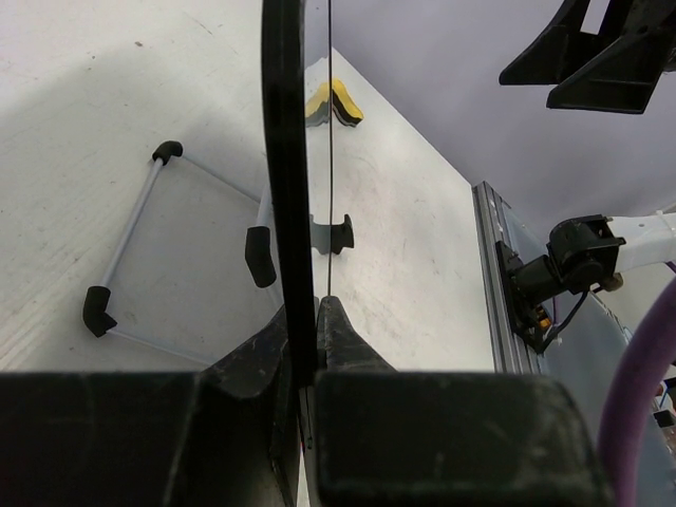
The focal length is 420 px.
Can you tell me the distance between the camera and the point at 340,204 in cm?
43.2

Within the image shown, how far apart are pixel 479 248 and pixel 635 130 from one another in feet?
1.31

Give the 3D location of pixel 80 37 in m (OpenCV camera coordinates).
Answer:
(-0.187, -0.165, 0.307)

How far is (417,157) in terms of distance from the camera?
670 mm

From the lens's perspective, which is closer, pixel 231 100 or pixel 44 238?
pixel 44 238

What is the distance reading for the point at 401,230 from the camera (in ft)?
1.63

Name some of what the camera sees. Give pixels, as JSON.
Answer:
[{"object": "eraser", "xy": [337, 104]}]

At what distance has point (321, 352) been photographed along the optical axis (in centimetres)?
9.1

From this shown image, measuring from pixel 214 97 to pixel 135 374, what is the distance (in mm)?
393

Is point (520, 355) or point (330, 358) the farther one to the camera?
point (520, 355)

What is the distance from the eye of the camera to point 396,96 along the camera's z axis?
2.530 ft

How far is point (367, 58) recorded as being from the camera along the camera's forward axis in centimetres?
73.8

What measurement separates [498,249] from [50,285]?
636 mm

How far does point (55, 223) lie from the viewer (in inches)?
8.71

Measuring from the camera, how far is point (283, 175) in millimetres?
61

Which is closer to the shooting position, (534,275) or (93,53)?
(93,53)

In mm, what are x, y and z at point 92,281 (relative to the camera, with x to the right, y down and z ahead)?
(-126, 13, 219)

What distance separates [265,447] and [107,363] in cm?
17.5
